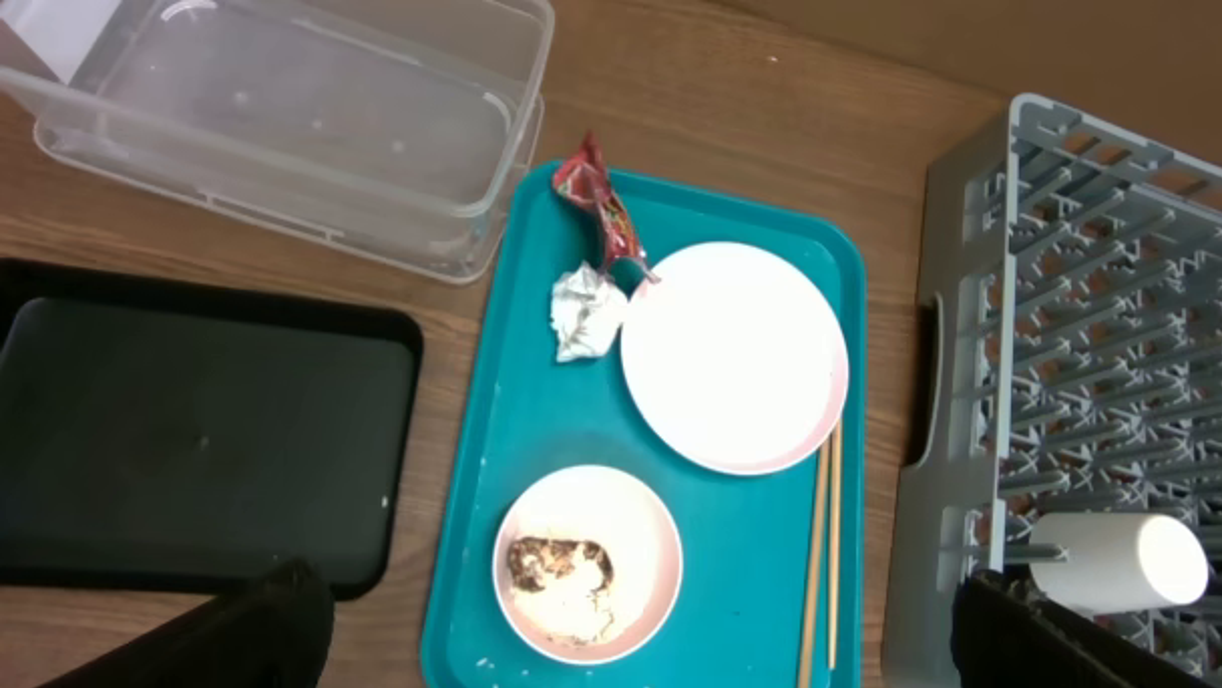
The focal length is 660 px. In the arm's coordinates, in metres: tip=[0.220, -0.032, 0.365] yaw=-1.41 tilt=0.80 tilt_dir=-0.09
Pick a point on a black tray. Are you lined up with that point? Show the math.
Black tray: pixel (208, 401)
Spot straight below the gripper: (505, 576)
Gap right in the image ~ -0.199 m
Gap up in the image ~ 0.107 m
Image right, in the arm's axes = (cos(yaw), sin(yaw)) = (cos(-1.41), sin(-1.41)) = (0.160, -0.987)
Image up, in the arm's axes = (-sin(yaw), cos(yaw)) = (0.987, 0.160)
Move = gap right * image right + gap up * image up = -0.199 * (0.160, -0.987) + 0.107 * (0.987, 0.160) = (0.074, 0.214) m
Target = tip + move = (0.220, -0.032) + (0.074, 0.214) = (0.294, 0.182) m
Distance to move = sqrt(0.074**2 + 0.214**2) = 0.226 m
Lined up (within 0.02 m)? 0.226 >= 0.02, so no
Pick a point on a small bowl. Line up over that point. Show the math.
Small bowl: pixel (591, 503)
Spot straight below the gripper: (505, 576)
Gap right in the image ~ 0.057 m
Gap up in the image ~ 0.049 m
Image right, in the arm's axes = (cos(yaw), sin(yaw)) = (cos(-1.41), sin(-1.41)) = (0.160, -0.987)
Image up, in the arm's axes = (-sin(yaw), cos(yaw)) = (0.987, 0.160)
Move = gap right * image right + gap up * image up = 0.057 * (0.160, -0.987) + 0.049 * (0.987, 0.160) = (0.057, -0.048) m
Target = tip + move = (0.220, -0.032) + (0.057, -0.048) = (0.277, -0.080) m
Distance to move = sqrt(0.057**2 + (-0.048)**2) = 0.075 m
Lined up before the move (within 0.02 m)? 0.075 >= 0.02, so no
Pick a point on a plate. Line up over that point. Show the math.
Plate: pixel (734, 355)
Spot straight below the gripper: (505, 576)
Gap right in the image ~ 0.168 m
Gap up in the image ~ 0.170 m
Image right, in the arm's axes = (cos(yaw), sin(yaw)) = (cos(-1.41), sin(-1.41)) = (0.160, -0.987)
Image up, in the arm's axes = (-sin(yaw), cos(yaw)) = (0.987, 0.160)
Move = gap right * image right + gap up * image up = 0.168 * (0.160, -0.987) + 0.170 * (0.987, 0.160) = (0.195, -0.139) m
Target = tip + move = (0.220, -0.032) + (0.195, -0.139) = (0.415, -0.171) m
Distance to move = sqrt(0.195**2 + (-0.139)**2) = 0.239 m
Lined up before the move (within 0.02 m)? 0.239 >= 0.02, so no
